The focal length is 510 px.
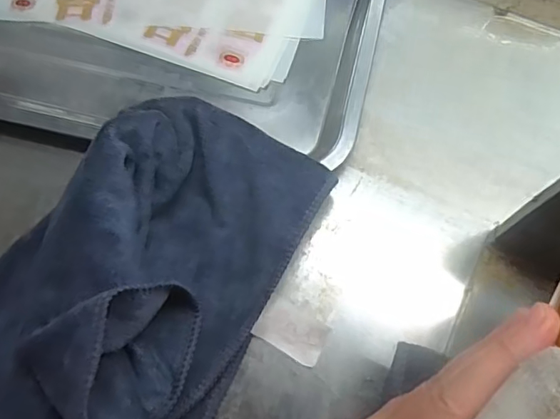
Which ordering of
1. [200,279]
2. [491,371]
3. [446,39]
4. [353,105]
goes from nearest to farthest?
1. [491,371]
2. [200,279]
3. [353,105]
4. [446,39]

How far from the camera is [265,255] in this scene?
0.31m

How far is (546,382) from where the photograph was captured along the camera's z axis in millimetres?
180

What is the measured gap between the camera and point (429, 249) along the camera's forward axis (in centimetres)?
33.0

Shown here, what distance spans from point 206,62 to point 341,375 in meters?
0.23

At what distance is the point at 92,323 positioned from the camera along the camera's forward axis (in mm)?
242

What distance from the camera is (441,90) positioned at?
0.37 metres

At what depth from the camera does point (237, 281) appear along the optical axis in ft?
1.03

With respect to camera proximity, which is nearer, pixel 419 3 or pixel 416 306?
pixel 416 306

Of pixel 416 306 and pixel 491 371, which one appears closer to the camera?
pixel 491 371

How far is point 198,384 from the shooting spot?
11.88 inches

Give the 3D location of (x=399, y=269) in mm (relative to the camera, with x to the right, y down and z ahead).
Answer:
(77, 37, 328)

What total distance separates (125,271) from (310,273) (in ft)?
0.38

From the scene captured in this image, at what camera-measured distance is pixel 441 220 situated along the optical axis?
1.100 ft

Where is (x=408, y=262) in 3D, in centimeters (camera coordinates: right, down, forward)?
(8.2, 3.3, 32.9)

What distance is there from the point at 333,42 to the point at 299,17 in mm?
36

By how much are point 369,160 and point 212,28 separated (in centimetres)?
16.2

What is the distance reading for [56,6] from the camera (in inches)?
15.64

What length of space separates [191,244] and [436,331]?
157 millimetres

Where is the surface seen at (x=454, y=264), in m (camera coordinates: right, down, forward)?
(0.110, 0.034, 0.324)

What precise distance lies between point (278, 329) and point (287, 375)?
0.03 m

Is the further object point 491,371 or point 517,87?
point 517,87

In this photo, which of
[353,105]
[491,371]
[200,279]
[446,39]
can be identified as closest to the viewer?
[491,371]
